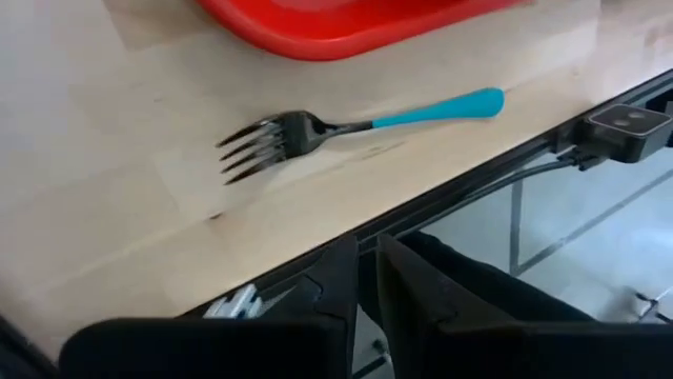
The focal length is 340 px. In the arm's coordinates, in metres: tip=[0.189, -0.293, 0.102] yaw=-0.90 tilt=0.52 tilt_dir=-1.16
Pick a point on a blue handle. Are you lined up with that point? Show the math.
Blue handle: pixel (442, 110)
Going straight down, the gripper lands at: (270, 154)
Gap right in the image ≈ 0.117 m
Gap up in the image ≈ 0.013 m
Image right, in the arm's axes = (cos(yaw), sin(yaw)) = (cos(-0.90), sin(-0.90)) = (0.622, -0.783)
Image up, in the arm's axes = (-sin(yaw), cos(yaw)) = (0.783, 0.622)
Move = gap right × image right + gap up × image up = 0.117 × (0.622, -0.783) + 0.013 × (0.783, 0.622) = (0.083, -0.084) m
Goal = tip + move = (0.189, -0.293) + (0.083, -0.084) = (0.272, -0.377) m
Length of the move = √(0.083² + (-0.084)²) = 0.118 m
Lined up (within 0.02 m)? 0.118 ≥ 0.02, so no
